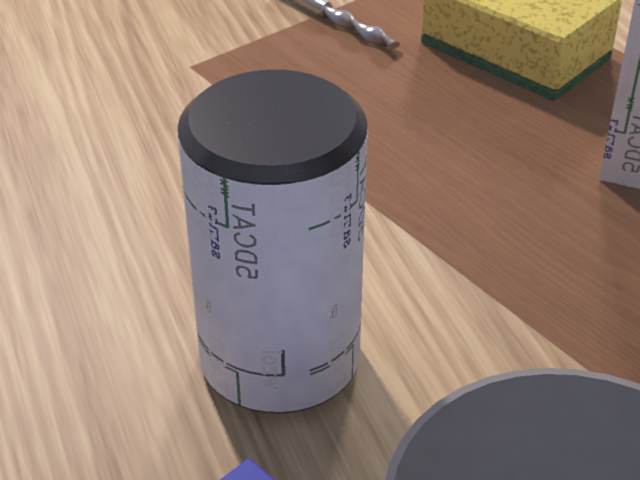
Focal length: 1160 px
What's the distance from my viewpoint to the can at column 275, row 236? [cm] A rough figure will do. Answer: 39 cm
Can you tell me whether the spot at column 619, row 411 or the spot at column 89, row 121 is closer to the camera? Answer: The spot at column 619, row 411
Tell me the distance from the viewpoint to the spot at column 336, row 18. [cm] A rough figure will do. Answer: 68 cm
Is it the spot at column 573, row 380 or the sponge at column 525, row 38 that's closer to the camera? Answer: The spot at column 573, row 380
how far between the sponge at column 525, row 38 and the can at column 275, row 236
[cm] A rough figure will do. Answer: 27 cm
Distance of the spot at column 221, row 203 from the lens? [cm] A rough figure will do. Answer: 39 cm
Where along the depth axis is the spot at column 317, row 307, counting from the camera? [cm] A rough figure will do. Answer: 42 cm
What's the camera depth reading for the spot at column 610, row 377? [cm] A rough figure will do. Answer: 42 cm
